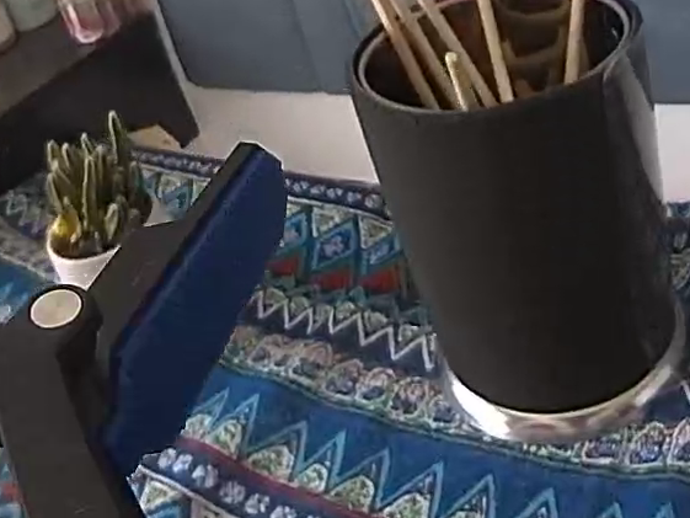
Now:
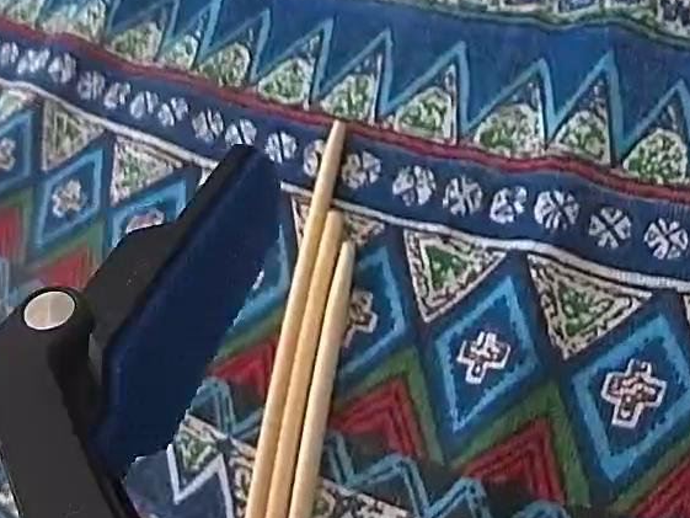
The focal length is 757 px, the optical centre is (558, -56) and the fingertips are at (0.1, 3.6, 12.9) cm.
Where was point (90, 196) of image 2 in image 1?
out of view
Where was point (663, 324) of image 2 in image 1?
out of view
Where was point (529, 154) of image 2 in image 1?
out of view
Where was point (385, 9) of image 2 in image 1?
[487, 456]
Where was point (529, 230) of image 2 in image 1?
out of view
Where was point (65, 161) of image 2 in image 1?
out of view
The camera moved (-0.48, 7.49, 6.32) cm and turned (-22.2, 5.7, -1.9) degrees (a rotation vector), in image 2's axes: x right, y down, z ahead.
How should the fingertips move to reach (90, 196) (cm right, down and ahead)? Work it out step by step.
Match in image 1: out of view, so can't triangulate
Estimated depth ≈ 19.7 cm
Right of the camera ≈ -14.9 cm
Down from the camera ≈ 8.0 cm
Offset = (right, down, depth) − fingertips = (-14.9, 8.0, 19.7) − (0.1, 3.6, 12.9) = (-15.0, 4.4, 6.8) cm
Is that point where the fingertips would close? no
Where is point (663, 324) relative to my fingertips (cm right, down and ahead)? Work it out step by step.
Match in image 1: out of view, so can't triangulate
Estimated depth ≈ 16.3 cm
Right of the camera ≈ 2.5 cm
Down from the camera ≈ 9.1 cm
Offset = (right, down, depth) − fingertips = (2.5, 9.1, 16.3) − (0.1, 3.6, 12.9) = (2.4, 5.5, 3.4) cm
Is that point where the fingertips would close? no
